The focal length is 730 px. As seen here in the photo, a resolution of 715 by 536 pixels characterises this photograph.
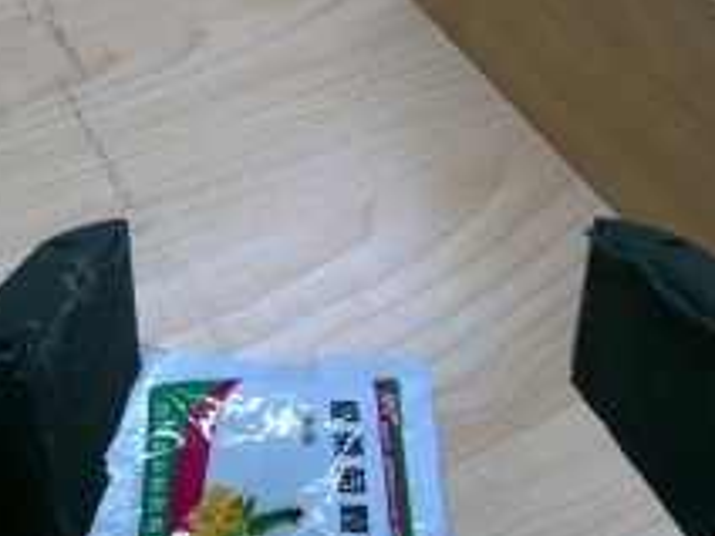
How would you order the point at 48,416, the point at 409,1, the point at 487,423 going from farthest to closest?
the point at 409,1 > the point at 487,423 > the point at 48,416

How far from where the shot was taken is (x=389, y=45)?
27.5cm

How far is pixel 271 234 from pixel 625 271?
0.136 meters

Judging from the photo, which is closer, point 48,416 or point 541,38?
point 48,416

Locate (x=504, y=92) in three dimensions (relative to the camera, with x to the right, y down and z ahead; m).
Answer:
(0.052, -0.062, 0.267)

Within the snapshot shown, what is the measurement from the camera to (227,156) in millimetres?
233

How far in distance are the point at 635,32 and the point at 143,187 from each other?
0.149 m

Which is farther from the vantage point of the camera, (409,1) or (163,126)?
(409,1)

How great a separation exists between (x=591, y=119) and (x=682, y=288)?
158 millimetres

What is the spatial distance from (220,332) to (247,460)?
0.135 feet

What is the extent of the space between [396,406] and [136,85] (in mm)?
142

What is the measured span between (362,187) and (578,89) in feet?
0.244

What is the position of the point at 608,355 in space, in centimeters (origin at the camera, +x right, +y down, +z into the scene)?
(3.4, 1.2, 10.1)

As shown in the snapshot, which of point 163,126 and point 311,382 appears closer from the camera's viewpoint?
point 311,382

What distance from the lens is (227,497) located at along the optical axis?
163 mm

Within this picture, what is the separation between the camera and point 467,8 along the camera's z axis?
26.7 cm

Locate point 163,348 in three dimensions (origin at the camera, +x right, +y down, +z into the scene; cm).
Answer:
(-5.2, 2.2, 19.1)

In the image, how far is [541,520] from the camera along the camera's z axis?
0.592 feet

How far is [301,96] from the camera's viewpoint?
253 mm

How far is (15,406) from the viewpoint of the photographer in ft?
0.234

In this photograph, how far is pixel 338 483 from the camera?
165 millimetres

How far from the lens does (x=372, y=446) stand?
17.3 centimetres

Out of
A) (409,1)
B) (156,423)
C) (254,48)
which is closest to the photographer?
(156,423)
